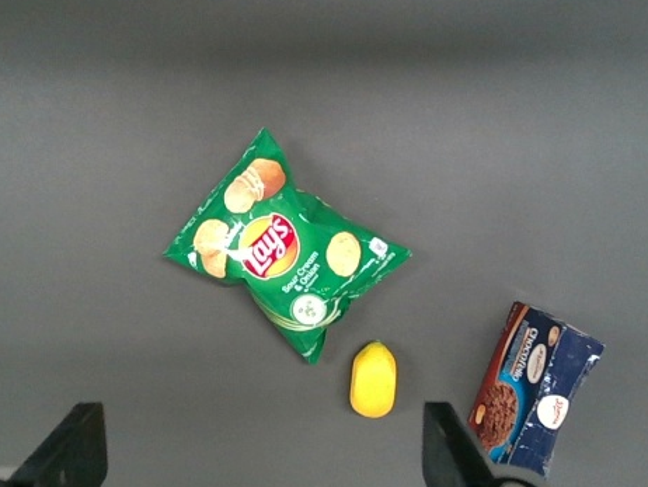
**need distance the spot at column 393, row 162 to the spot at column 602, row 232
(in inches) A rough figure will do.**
9 in.

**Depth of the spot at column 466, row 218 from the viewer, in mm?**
605 mm.

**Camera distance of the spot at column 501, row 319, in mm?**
624 mm.

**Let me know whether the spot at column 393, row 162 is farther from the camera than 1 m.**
No.

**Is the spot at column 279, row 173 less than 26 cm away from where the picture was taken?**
No.

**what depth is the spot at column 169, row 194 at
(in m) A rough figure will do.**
0.58 m.

